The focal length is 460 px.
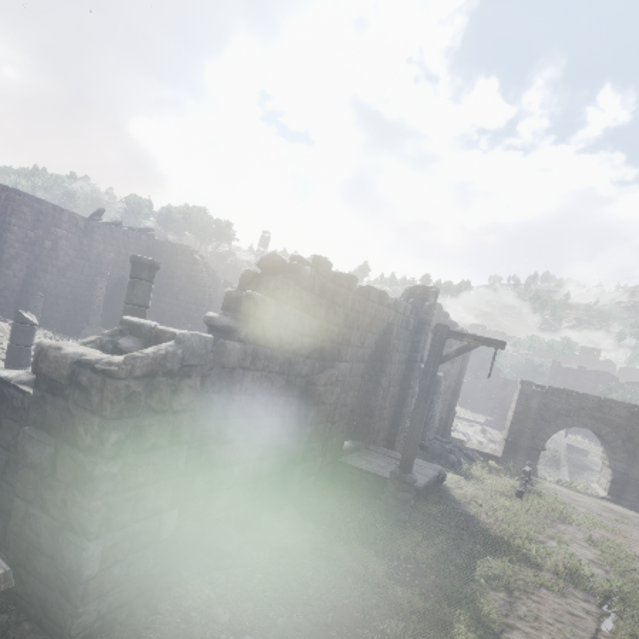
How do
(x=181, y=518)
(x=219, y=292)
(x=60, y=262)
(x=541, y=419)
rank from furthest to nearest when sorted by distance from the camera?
1. (x=219, y=292)
2. (x=541, y=419)
3. (x=60, y=262)
4. (x=181, y=518)

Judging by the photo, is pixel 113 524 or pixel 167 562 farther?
pixel 167 562

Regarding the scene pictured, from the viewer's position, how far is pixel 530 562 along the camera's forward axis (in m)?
9.88

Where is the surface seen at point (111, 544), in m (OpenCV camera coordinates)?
(-2.32, 2.52, 4.63)

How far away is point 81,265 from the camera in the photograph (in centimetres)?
2587

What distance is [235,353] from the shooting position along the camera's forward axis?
676 centimetres

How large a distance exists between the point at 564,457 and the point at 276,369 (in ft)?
125

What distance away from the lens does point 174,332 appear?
18.9 feet

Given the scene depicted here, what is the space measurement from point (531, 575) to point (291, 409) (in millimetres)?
5741

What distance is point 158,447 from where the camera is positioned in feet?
16.8

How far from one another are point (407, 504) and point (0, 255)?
72.7 feet

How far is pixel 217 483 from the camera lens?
23.1 ft

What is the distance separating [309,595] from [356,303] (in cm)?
649

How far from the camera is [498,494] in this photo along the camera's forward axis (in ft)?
52.9

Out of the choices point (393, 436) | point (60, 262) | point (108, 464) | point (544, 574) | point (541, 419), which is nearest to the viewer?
point (108, 464)

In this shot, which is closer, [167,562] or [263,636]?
[263,636]

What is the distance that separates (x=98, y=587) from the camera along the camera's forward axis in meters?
4.57

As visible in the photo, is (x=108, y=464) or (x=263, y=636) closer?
(x=108, y=464)

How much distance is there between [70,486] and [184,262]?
87.5 feet

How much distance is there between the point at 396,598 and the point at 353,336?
605 centimetres

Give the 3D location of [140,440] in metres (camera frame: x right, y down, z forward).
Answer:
(-2.03, 1.38, 4.84)

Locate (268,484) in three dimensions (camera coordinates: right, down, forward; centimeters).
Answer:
(-105, 335, 881)

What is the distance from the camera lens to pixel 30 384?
19.0ft
